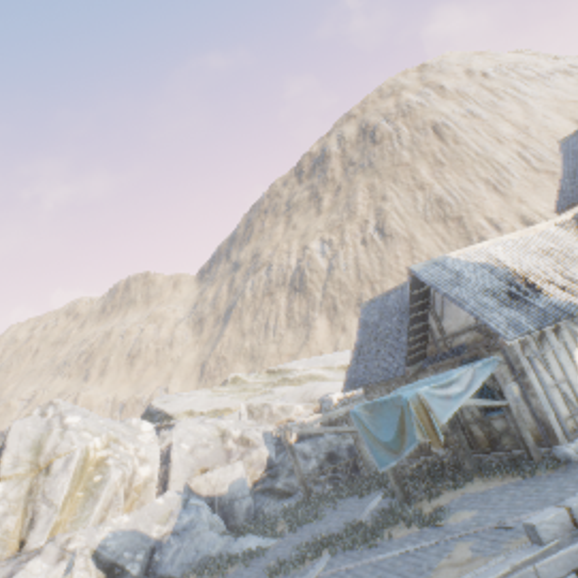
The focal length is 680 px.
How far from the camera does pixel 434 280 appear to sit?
21.9 meters

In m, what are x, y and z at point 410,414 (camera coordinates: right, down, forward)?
(3.07, 3.16, 19.00)

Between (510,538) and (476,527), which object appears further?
(476,527)

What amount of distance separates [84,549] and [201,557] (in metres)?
4.62

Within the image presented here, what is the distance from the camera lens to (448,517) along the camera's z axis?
18711 mm

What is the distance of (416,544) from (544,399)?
5834mm

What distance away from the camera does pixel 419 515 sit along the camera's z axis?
750 inches

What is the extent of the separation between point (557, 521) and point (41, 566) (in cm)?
1761

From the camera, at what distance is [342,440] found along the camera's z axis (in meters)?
31.5

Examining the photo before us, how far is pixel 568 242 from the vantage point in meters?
24.6

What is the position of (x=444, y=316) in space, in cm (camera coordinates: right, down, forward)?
(485, 72, 2287)

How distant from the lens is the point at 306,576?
18.1m

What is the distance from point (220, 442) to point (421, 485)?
43.3 ft

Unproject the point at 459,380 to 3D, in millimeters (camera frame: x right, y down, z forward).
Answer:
(4546, 2358, 19851)

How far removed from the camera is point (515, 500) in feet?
59.6

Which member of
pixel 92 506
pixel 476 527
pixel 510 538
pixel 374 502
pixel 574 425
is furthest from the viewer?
pixel 92 506

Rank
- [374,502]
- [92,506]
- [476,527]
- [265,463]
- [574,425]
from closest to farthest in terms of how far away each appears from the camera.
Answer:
[476,527], [574,425], [374,502], [92,506], [265,463]

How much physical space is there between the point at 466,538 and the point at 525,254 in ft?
34.4

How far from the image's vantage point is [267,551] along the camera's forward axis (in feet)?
74.0

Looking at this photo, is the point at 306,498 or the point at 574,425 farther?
the point at 306,498

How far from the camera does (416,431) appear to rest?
18900 millimetres

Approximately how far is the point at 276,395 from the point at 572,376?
78.8 ft

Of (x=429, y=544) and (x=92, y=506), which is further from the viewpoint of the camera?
(x=92, y=506)
